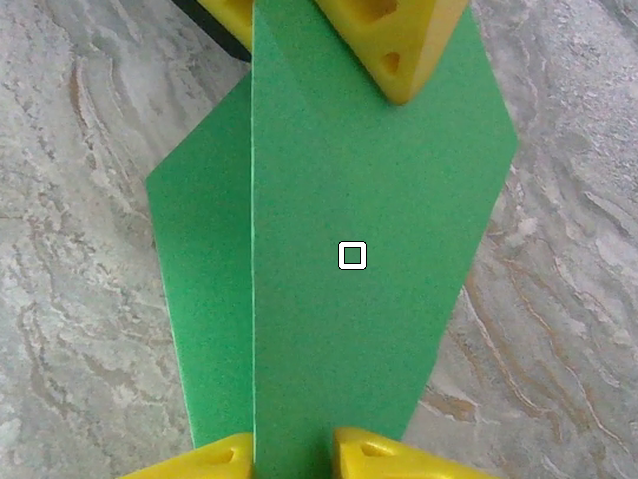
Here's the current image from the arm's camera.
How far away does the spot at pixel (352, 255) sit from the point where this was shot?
about 10.2 centimetres
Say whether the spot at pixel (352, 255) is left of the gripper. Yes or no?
no
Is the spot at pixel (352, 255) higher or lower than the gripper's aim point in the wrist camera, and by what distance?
up 3.3 centimetres
